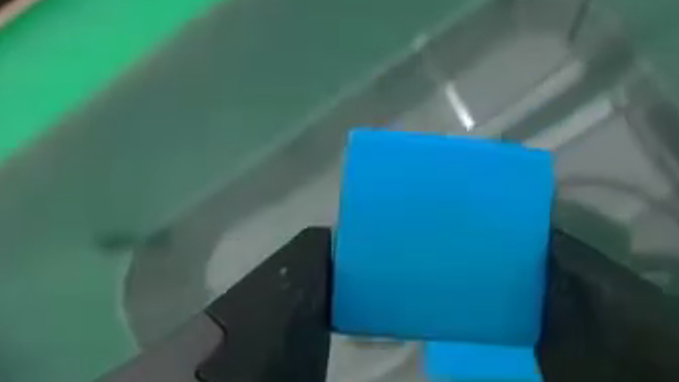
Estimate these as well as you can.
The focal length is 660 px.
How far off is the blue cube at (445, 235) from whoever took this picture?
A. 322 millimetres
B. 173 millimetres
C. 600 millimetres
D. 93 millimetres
D. 93 millimetres
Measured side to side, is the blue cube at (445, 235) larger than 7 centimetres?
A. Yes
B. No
B. No
